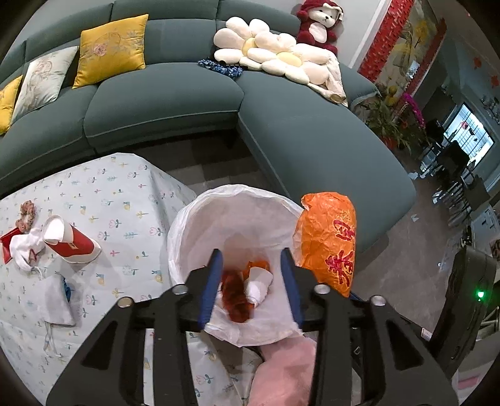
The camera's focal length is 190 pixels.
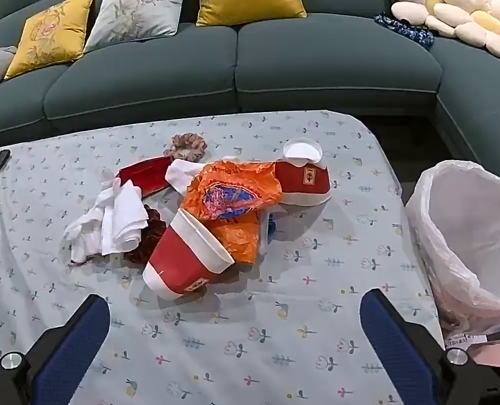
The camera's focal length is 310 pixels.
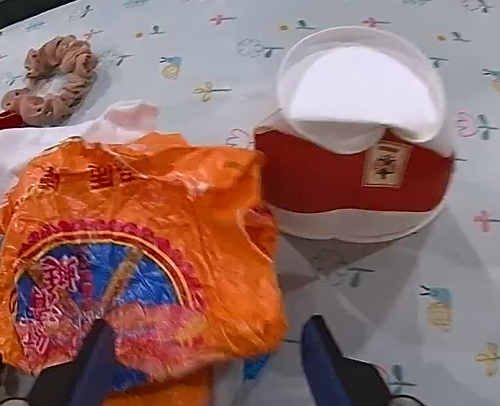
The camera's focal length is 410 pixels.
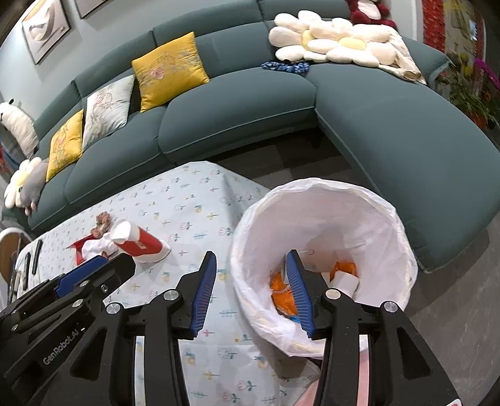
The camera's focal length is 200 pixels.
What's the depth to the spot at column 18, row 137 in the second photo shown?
The spot at column 18, row 137 in the second photo shown sits about 95.5cm away.
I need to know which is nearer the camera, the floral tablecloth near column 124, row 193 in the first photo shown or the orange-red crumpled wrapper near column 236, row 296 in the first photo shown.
That's the floral tablecloth.
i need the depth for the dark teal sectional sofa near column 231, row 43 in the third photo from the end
96.0cm.
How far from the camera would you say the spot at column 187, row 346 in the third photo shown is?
It's about 11.2cm away.
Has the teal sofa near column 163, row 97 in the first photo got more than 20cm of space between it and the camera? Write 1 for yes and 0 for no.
1
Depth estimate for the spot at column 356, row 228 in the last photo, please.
I'd say 32.1cm.
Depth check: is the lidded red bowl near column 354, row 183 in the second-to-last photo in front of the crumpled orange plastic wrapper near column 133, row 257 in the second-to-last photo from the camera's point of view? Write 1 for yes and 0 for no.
0
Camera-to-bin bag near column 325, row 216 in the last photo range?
Depth: 35.0cm.
